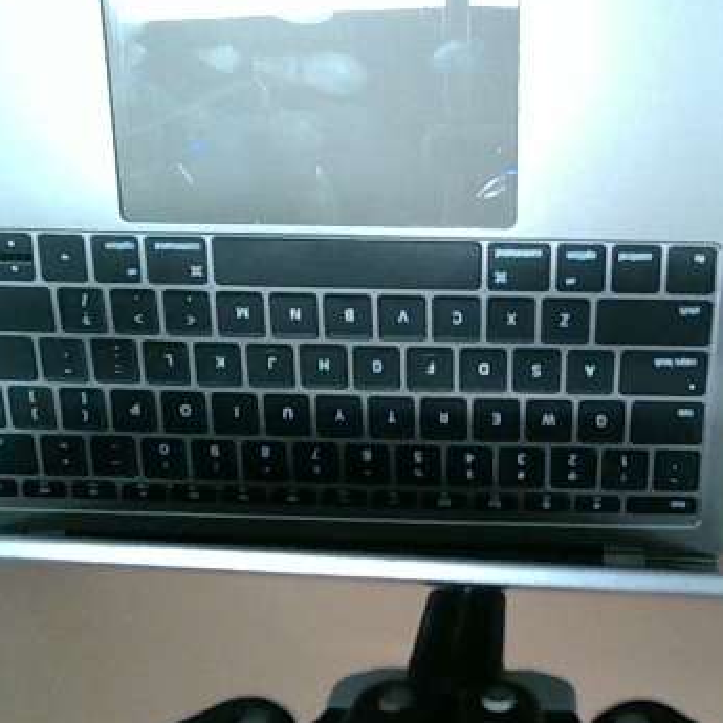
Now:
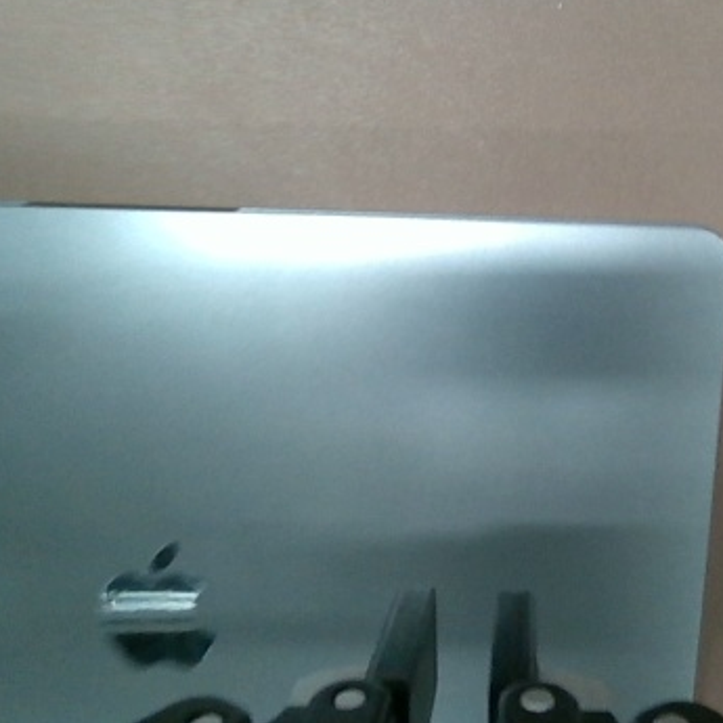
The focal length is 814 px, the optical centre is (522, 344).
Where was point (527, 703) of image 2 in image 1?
on the gripper
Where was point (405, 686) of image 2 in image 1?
on the gripper
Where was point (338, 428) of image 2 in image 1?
[466, 132]
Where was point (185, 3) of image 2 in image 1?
out of view
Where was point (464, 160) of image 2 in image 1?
out of view
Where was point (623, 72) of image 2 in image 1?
out of view
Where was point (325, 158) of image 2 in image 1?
out of view
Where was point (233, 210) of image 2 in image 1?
out of view
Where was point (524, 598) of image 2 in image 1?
on the gripper
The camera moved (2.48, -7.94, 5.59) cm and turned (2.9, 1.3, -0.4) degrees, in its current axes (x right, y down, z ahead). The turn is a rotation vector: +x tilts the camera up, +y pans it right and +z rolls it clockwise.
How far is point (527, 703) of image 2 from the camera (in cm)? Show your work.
Same point in image 1: it moves with the camera, so can't triangulate
Depth ≈ 11.6 cm
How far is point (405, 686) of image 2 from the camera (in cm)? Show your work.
Same point in image 1: it moves with the camera, so can't triangulate
Depth ≈ 12.8 cm
